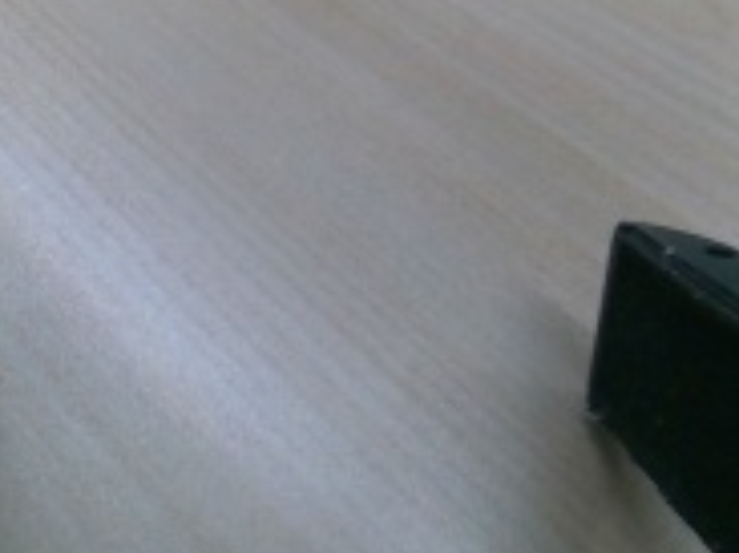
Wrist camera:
A string stretched from point (38, 256) to the worktop at (187, 46) would measure 1.5 in.
A string stretched from point (571, 135) to point (329, 78) would measure 1.3 in.
A string stretched from point (42, 155) to point (300, 219) would measure 1.4 in.
A string stretched from point (506, 462) to point (583, 405) would measure 0.5 in.
Point (506, 462) has a depth from the camera of 4.1 in.
